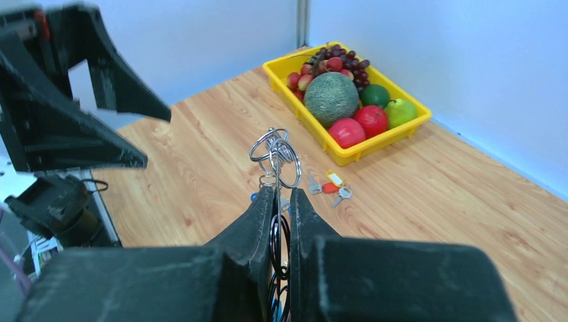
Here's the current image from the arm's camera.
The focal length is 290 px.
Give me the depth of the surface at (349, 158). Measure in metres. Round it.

The surface at (349, 158) sits about 0.60 metres away.

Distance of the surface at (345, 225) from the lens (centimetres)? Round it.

The surface at (345, 225) sits about 53 centimetres away.

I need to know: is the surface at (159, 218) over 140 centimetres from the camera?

No.

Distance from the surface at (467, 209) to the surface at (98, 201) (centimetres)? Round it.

Roughly 72 centimetres in a straight line.

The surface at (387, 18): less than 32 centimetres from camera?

No.

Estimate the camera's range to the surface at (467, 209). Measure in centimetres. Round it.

Approximately 54 centimetres.

